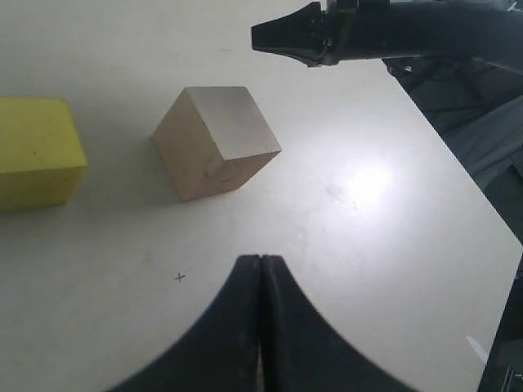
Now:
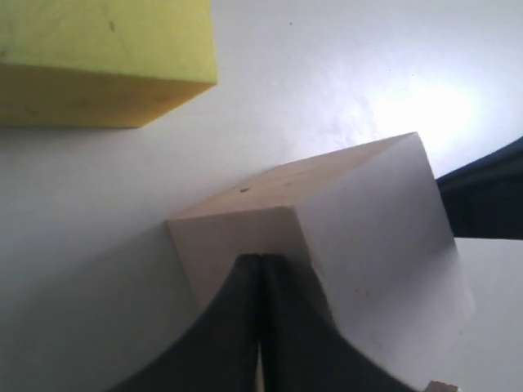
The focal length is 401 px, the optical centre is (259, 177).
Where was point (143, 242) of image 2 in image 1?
[76, 260]
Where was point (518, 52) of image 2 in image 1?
[354, 111]
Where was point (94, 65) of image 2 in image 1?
[28, 168]
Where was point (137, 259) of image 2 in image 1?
[74, 269]
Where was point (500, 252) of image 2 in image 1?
[367, 244]
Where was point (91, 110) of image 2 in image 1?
[34, 194]
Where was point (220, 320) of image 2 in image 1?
on the gripper
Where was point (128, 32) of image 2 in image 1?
[41, 154]
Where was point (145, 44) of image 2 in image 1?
[49, 157]
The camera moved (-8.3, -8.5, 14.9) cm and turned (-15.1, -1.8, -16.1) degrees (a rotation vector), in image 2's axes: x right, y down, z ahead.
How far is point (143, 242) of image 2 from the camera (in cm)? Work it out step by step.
Same point in image 1: (76, 260)
Lens distortion: small
Corrected for the turn = (76, 260) rotated by (15.1, 1.8, 16.1) degrees = (91, 103)
Parallax in y = 103 - 242 = -139 px
Pixels from centre = 103 - 177 = -74 px
Depth = (focal length * move down - pixels from centre * move ahead) / parallax = (401 * (-8.5) - (-74) * 14.9) / (-139) = (-3408.5 - (-1102.6)) / (-139) = -2305.9 / (-139) = 16.6 cm
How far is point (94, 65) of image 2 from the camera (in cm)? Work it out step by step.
Same point in image 1: (28, 168)
Lens distortion: small
Corrected for the turn = (28, 168) rotated by (15.1, 1.8, 16.1) degrees = (58, -5)
Parallax in y = -5 - 65 = -70 px
Pixels from centre = -5 - 177 = -182 px
Depth = (focal length * move down - pixels from centre * move ahead) / parallax = (401 * (-8.5) - (-182) * 14.9) / (-70) = (-3408.5 - (-2711.8)) / (-70) = -696.7 / (-70) = 10.0 cm
